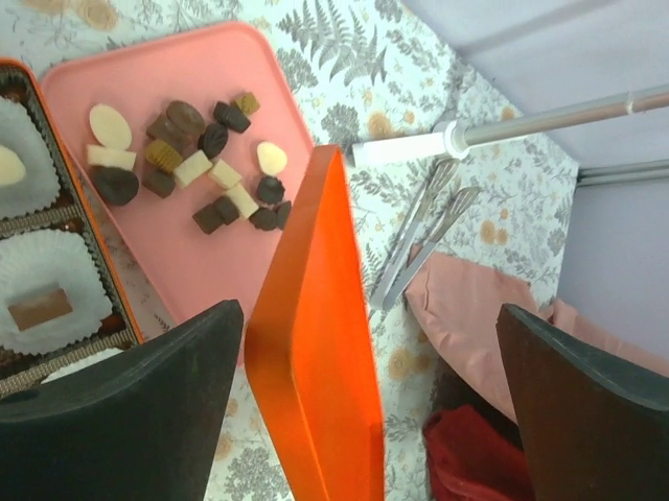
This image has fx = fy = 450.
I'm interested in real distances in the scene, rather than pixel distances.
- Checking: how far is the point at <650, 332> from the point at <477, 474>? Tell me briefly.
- That's roughly 47.6 cm.
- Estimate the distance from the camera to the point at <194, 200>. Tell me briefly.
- That's 44.8 cm.
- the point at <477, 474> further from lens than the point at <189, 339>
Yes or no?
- yes
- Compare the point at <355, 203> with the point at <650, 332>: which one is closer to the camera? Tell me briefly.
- The point at <355, 203> is the nearer one.
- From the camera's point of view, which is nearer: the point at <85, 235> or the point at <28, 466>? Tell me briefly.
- The point at <28, 466> sits closer.
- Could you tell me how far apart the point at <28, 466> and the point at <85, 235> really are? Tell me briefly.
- My estimate is 35.4 cm.
